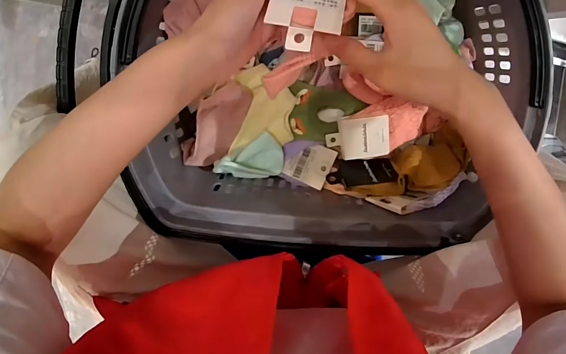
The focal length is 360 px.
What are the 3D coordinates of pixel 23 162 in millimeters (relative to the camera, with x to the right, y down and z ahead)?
(-186, -1, 206)

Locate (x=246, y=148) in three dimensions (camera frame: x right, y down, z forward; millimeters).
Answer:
(-46, -35, 446)

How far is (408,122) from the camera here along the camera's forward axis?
0.435m

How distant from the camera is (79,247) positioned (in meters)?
0.294

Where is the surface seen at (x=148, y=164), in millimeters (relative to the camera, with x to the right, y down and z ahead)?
(-149, -10, 378)

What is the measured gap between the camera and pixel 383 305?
0.232m

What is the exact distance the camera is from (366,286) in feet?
0.784

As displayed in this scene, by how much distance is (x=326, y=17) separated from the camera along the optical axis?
0.230 meters

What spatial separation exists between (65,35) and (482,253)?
0.495 metres

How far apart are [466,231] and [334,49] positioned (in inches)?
10.93

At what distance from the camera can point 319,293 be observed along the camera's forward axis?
1.003 feet

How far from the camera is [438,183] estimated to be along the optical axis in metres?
0.413

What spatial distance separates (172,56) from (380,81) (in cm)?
13.9

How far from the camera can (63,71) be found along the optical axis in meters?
0.334

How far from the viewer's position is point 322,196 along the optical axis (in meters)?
0.447
